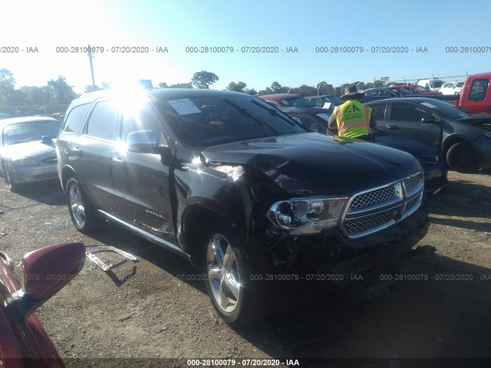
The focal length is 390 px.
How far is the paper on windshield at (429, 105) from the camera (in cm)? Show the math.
Edge pixels: (421, 102), (435, 107)
Physical span: about 30.8 cm
Span in the image = sqrt((435 - 421)^2 + (107 - 102)^2) = 15 px
Depth = focal length * physical span / span in the image = 390 * 30.8 / 15 = 800.8 cm
